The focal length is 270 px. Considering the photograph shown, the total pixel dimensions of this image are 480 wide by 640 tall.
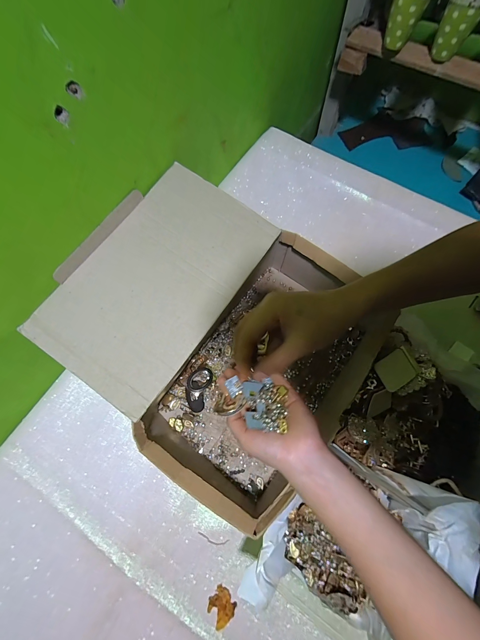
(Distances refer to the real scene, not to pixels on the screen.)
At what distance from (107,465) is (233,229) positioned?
39.5cm

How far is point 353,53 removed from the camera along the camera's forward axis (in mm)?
514

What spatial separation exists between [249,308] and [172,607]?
1.383ft

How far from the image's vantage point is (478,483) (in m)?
0.335

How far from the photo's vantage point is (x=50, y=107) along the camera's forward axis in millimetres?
241

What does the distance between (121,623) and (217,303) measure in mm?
427

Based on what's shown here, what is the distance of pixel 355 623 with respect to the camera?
1.021 feet

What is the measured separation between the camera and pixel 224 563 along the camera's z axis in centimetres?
35.8

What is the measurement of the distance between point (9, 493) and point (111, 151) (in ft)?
1.599

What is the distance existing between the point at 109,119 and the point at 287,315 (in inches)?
11.47

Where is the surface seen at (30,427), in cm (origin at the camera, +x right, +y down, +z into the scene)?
(-32.4, 16.7, 41.6)

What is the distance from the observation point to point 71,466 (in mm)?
401

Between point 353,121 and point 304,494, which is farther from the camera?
point 353,121

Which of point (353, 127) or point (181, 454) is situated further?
point (353, 127)

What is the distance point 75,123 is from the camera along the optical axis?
0.264 m

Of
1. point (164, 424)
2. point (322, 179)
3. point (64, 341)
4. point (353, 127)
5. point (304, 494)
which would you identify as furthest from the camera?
point (353, 127)

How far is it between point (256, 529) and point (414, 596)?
0.460ft

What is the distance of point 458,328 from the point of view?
43.1 centimetres

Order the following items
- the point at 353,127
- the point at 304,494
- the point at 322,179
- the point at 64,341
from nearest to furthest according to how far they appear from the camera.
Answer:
the point at 304,494
the point at 64,341
the point at 322,179
the point at 353,127

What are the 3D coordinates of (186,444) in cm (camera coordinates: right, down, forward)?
(-7.9, 18.3, 39.5)

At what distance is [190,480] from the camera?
0.302 m

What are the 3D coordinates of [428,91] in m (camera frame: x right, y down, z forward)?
(0.509, -0.617, 0.724)

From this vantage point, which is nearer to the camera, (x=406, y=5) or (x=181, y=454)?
(x=181, y=454)
